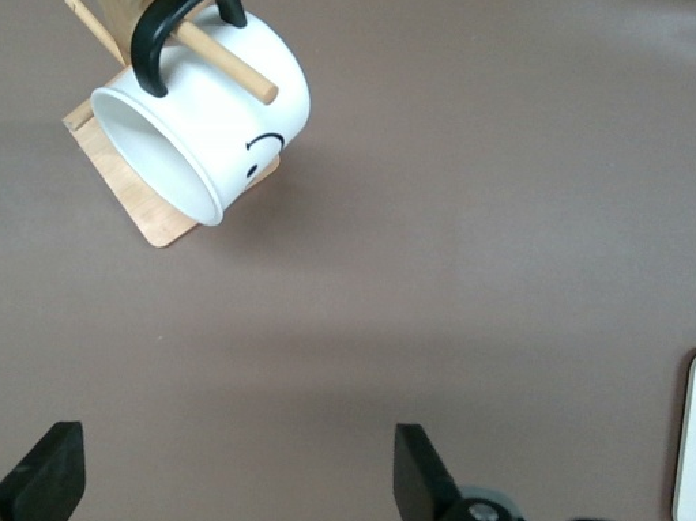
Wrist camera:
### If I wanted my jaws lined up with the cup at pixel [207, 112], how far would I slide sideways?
left 21 millimetres

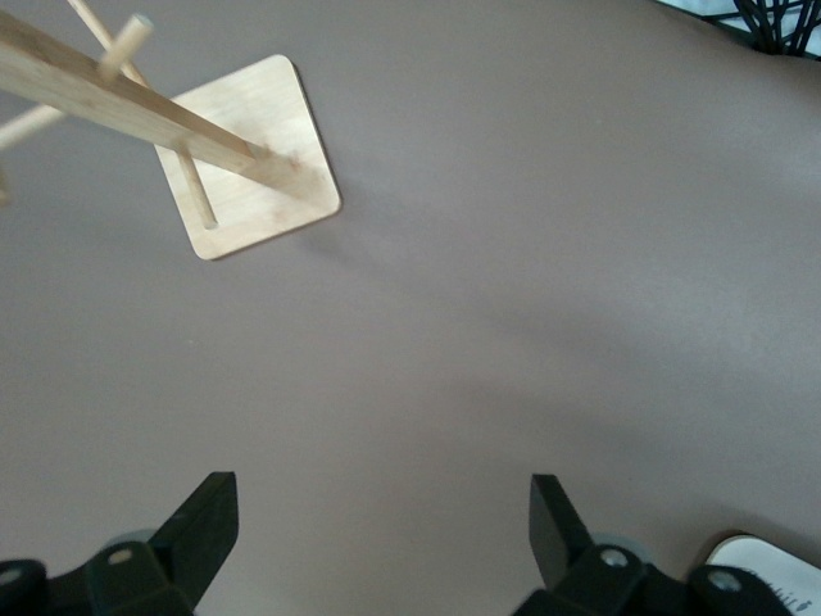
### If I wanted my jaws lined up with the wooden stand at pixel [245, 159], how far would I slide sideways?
left 152 millimetres

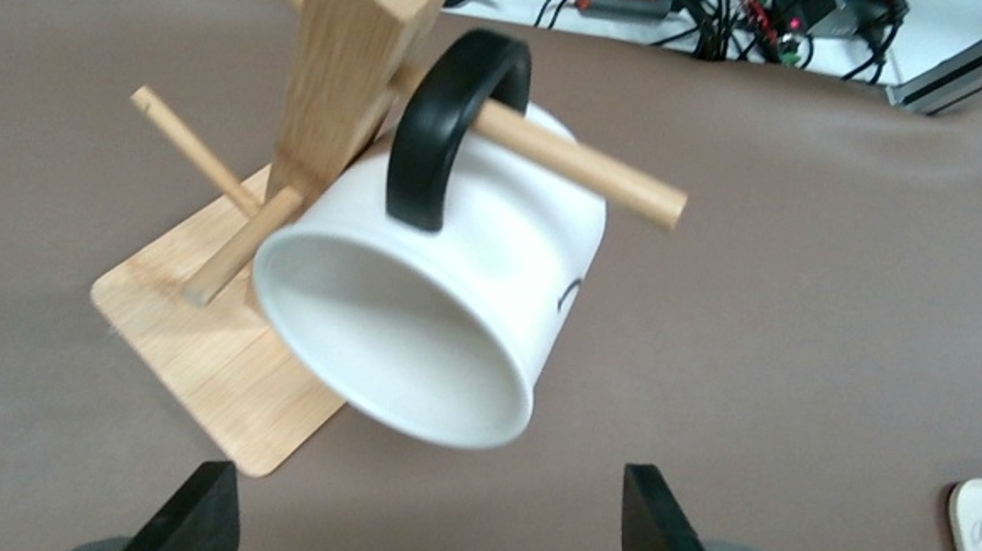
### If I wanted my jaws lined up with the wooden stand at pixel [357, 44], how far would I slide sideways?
left 17 millimetres

